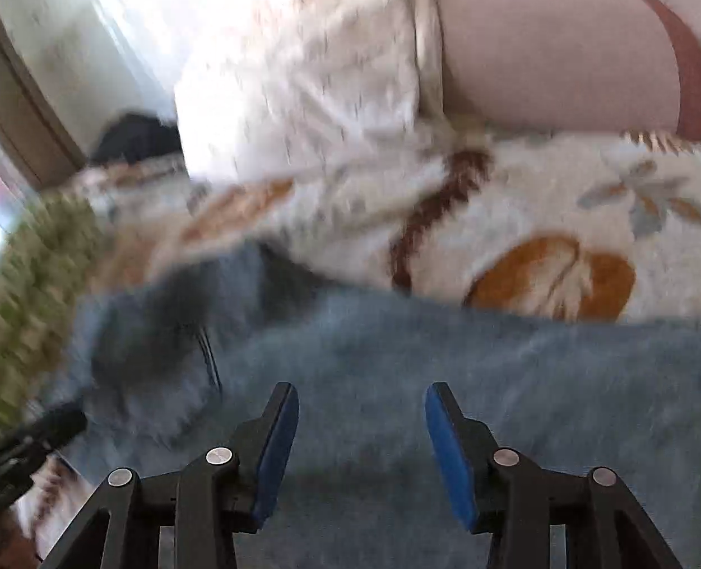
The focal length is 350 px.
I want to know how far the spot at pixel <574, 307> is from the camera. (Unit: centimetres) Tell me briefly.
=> I'd say 20.6 cm.
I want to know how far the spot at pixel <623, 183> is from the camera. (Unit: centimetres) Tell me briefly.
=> I'd say 26.1 cm.
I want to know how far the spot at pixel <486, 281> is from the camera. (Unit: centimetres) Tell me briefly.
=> I'd say 24.3 cm.
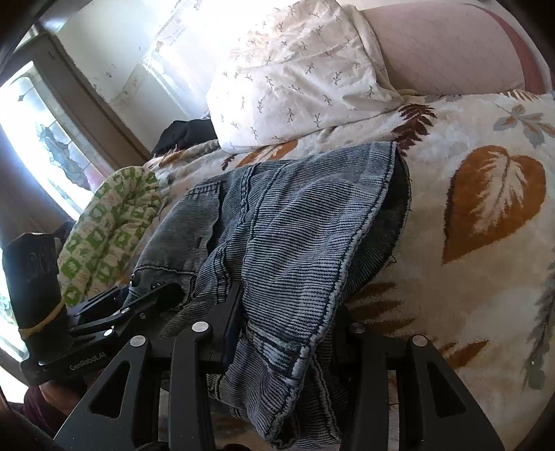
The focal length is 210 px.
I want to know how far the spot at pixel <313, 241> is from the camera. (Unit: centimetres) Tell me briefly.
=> I'd say 9.5 cm.
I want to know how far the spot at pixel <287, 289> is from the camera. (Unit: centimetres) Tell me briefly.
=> I'd say 8.8 cm.
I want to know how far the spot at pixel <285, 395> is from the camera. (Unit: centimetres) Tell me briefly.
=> I'd say 6.4 cm.
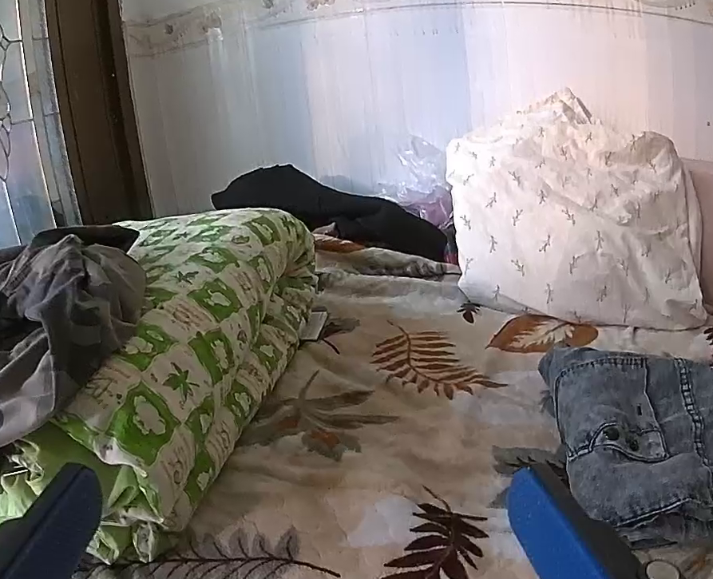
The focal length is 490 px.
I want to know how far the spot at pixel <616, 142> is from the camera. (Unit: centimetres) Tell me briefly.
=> I'd say 66.9 cm.
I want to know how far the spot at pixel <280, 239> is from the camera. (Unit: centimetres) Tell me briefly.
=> I'd say 53.2 cm.
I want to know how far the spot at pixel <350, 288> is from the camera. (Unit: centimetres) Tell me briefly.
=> I'd say 71.8 cm.
